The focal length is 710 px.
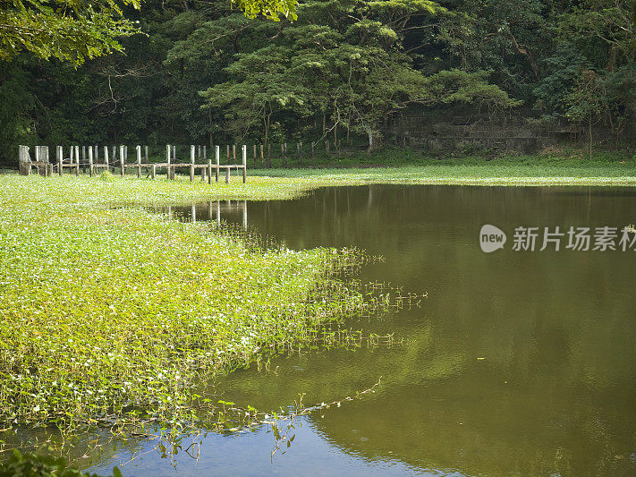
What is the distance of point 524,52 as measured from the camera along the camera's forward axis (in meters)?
41.3

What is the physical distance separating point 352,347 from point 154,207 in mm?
12856

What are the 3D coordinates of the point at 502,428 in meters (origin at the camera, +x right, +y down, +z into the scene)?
(1.36, 1.40, 5.20)

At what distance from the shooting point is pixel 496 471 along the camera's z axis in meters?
4.57

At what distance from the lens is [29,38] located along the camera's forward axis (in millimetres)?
13830

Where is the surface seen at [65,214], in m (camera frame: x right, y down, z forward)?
(-5.41, -0.52, 15.16)

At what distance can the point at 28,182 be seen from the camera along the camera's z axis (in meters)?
24.6

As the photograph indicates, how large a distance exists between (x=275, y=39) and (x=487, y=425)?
3944 centimetres

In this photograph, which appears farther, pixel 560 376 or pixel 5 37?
pixel 5 37

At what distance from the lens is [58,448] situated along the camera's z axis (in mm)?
4697

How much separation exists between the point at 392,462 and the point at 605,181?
26.3 metres

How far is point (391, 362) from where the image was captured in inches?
263

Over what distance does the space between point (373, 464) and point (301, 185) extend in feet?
77.2

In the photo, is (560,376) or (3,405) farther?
(560,376)

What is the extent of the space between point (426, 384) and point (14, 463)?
14.4 ft

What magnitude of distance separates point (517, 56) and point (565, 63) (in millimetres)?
4124

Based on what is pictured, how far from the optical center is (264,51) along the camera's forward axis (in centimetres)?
3910

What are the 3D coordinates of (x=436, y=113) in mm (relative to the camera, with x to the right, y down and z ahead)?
(7319, -7705, 43415)

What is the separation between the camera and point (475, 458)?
15.5ft

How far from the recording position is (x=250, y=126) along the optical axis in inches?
1676

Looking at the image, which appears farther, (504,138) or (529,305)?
(504,138)

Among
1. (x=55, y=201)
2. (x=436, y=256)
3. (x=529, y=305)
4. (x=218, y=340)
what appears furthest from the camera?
(x=55, y=201)

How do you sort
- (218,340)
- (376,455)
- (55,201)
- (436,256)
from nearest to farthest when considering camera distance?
1. (376,455)
2. (218,340)
3. (436,256)
4. (55,201)
